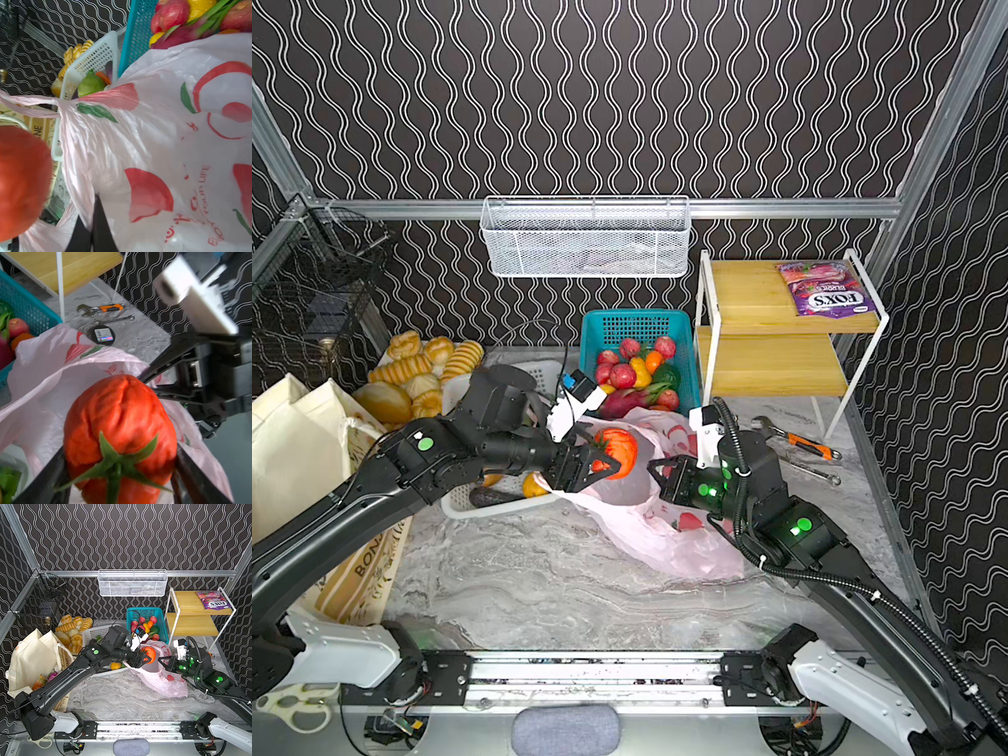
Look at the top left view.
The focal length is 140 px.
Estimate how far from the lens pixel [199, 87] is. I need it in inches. Roughly 8.0 inches.
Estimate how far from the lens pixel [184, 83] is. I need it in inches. Roughly 7.9 inches.
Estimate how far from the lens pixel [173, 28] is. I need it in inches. Roughly 11.7 inches.
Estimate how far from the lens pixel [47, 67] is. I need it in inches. Roughly 27.5 inches.
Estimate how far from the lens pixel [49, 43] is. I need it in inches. Roughly 27.1 inches.
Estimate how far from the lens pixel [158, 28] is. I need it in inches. Roughly 15.0 inches.
